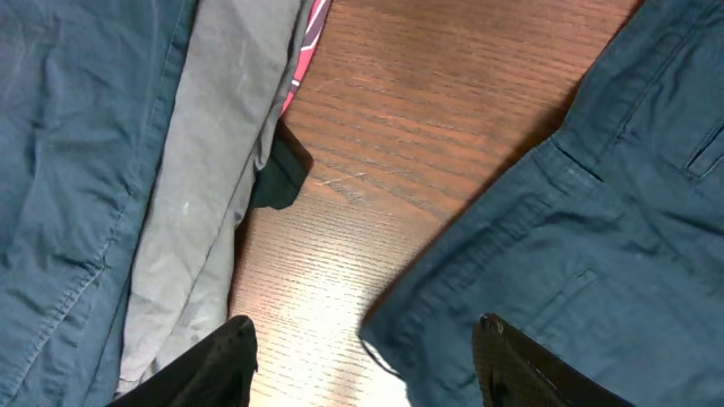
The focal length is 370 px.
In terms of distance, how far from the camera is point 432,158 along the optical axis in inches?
10.89

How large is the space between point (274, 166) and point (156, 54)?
103mm

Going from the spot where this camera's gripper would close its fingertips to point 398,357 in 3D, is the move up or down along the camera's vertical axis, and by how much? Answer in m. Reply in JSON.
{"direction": "down", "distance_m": 0.090}

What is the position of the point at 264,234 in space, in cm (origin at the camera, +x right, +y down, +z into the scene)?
(-8.1, 2.5, 29.6)

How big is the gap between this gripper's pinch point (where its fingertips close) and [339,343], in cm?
22.4

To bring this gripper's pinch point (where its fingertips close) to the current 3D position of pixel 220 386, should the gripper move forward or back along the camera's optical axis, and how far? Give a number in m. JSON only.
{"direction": "back", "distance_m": 0.021}

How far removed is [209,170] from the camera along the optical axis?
9.74 inches

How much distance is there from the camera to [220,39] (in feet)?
0.794

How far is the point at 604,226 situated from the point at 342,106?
8.51 inches

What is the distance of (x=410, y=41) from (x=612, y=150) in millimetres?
168

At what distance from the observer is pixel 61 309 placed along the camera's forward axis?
25.8cm

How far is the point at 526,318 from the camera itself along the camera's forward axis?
286 millimetres

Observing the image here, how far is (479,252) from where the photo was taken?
0.920 feet

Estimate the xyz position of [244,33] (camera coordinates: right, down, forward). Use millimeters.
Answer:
(-80, -114, 243)

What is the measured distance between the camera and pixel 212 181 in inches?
9.79

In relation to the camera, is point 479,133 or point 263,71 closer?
point 263,71

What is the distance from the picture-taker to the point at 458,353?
28.9cm

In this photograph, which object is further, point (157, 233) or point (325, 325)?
point (325, 325)

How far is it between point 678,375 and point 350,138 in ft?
1.026

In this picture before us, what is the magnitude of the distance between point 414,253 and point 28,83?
294 mm

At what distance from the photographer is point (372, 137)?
0.912ft

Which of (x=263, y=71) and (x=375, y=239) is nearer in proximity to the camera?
(x=263, y=71)

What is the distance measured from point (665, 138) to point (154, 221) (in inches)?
14.55

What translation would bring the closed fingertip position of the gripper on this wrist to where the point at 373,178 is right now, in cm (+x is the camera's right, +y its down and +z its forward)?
(0.7, -5.4, 18.7)

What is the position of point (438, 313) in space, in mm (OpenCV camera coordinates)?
(57, 86, 287)
